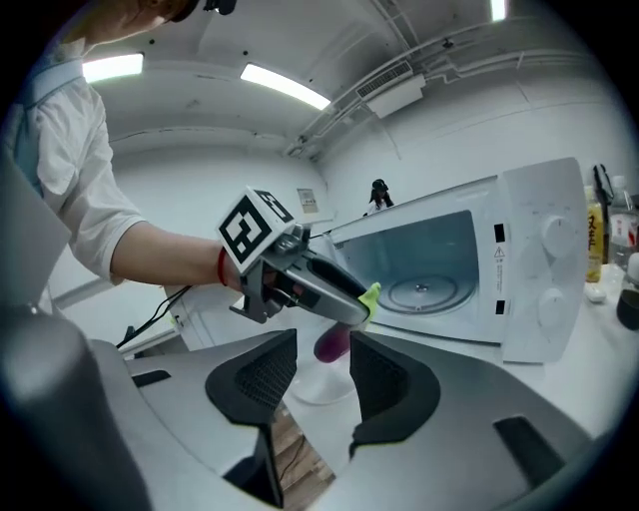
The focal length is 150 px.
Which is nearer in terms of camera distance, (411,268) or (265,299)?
(265,299)

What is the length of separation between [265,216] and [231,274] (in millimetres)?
98

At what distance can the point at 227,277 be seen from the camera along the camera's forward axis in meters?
0.178

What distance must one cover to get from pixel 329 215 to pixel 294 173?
1.218 meters

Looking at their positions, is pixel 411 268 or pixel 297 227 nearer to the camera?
pixel 297 227

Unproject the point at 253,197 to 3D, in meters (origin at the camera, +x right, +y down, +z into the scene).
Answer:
(-0.065, -0.057, 0.133)

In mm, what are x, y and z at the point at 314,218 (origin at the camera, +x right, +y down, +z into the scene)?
(-142, -800, 3098)

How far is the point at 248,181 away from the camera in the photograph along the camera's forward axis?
7.279 ft

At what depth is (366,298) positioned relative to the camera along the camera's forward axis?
6.36 inches

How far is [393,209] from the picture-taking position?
0.223 meters

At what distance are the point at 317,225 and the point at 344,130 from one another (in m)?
2.129

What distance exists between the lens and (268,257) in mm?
141

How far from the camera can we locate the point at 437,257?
0.402m

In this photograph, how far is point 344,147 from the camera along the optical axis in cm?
280.3

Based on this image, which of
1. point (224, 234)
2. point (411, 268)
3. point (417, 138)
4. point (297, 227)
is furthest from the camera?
point (417, 138)

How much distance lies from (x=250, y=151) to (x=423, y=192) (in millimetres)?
3133

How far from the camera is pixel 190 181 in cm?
162.6

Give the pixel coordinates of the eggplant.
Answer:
(332, 342)
